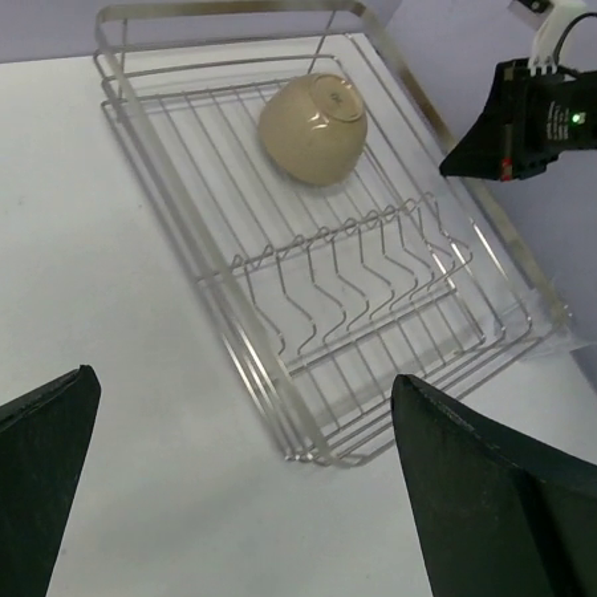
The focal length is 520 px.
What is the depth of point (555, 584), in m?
0.067
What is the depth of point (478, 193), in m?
0.634
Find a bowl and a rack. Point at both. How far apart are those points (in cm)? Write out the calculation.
Bowl: at (313, 125), depth: about 50.1 cm
Rack: at (366, 279), depth: about 55.7 cm
Offset across the image: about 15.7 cm
Depth offset = 55.7 - 50.1 = 5.6 cm
Straight-line distance = sqrt(offset across the image^2 + depth offset^2) = sqrt(15.7^2 + 5.6^2) = 16.7 cm
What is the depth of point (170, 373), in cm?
43.5
